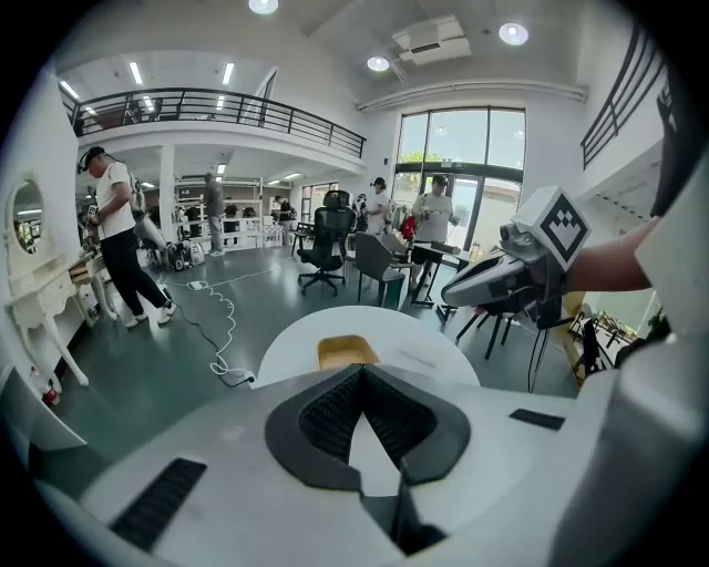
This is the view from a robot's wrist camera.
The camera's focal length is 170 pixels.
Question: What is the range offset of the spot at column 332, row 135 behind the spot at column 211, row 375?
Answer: Approximately 11 ft.

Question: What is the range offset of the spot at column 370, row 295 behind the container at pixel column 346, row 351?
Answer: Approximately 6 ft.

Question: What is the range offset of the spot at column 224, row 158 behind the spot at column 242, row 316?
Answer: Approximately 6 ft.

